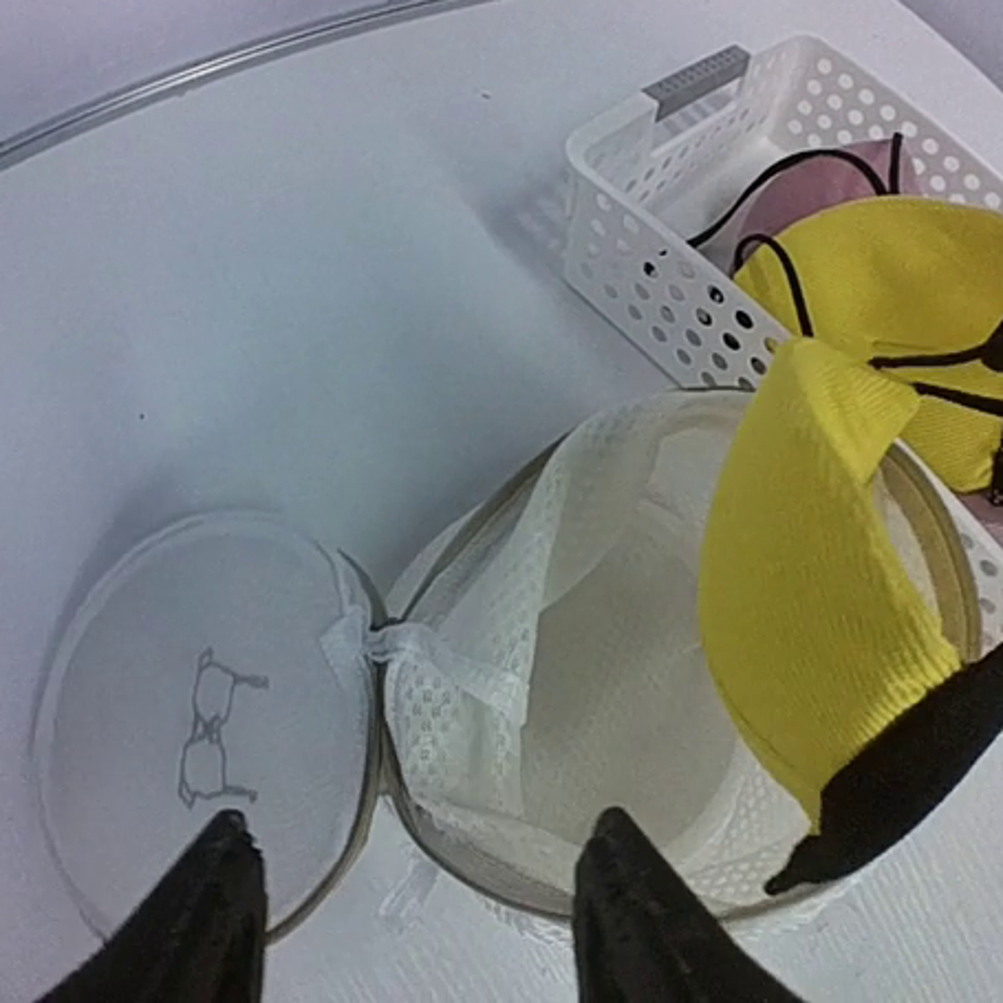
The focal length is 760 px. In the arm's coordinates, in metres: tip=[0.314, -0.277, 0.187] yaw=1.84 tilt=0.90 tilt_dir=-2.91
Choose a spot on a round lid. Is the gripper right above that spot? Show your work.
Round lid: pixel (208, 688)
Spot straight below the gripper: (412, 831)
Offset right in the image ≈ -0.078 m
Offset up in the image ≈ 0.049 m
Image right, in the arm's axes = (cos(yaw), sin(yaw)) = (cos(1.84), sin(1.84)) = (-0.266, 0.964)
Image up, in the arm's axes = (-sin(yaw), cos(yaw)) = (-0.964, -0.266)
Move = offset right × image right + offset up × image up = -0.078 × (-0.266, 0.964) + 0.049 × (-0.964, -0.266) = (-0.026, -0.088) m
New position = tip + move = (0.314, -0.277) + (-0.026, -0.088) = (0.288, -0.365) m
Distance to move = √((-0.026)² + (-0.088)²) = 0.092 m
Lined up (within 0.02 m)? 0.092 ≥ 0.02, so no
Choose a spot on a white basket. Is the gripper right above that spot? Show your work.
White basket: pixel (662, 164)
Spot straight below the gripper: (412, 831)
Offset right in the image ≈ 0.119 m
Offset up in the image ≈ 0.286 m
Image right, in the arm's axes = (cos(yaw), sin(yaw)) = (cos(1.84), sin(1.84)) = (-0.266, 0.964)
Image up, in the arm's axes = (-sin(yaw), cos(yaw)) = (-0.964, -0.266)
Move = offset right × image right + offset up × image up = 0.119 × (-0.266, 0.964) + 0.286 × (-0.964, -0.266) = (-0.307, 0.039) m
New position = tip + move = (0.314, -0.277) + (-0.307, 0.039) = (0.007, -0.238) m
Distance to move = √((-0.307)² + 0.039²) = 0.309 m
Lined up (within 0.02 m)? 0.309 ≥ 0.02, so no
